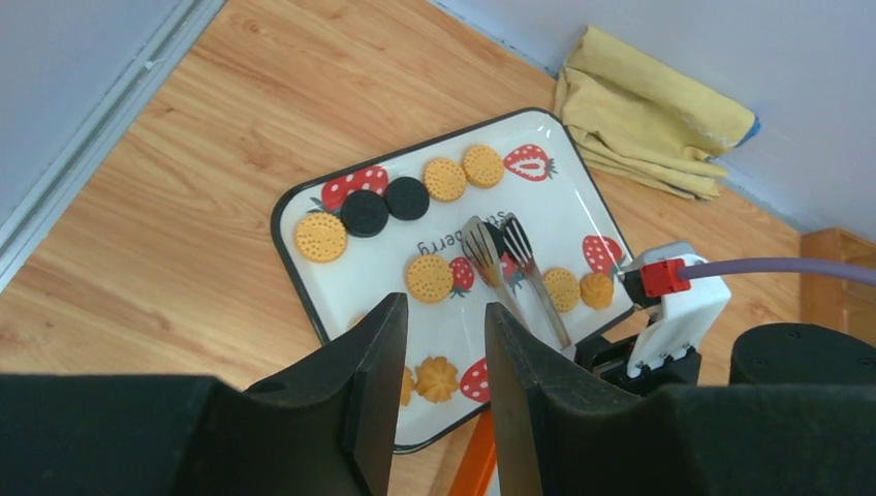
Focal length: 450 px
I need to know whether the white strawberry-print tray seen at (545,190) is less than 90 cm from the hand's fingertips. True or false?
true

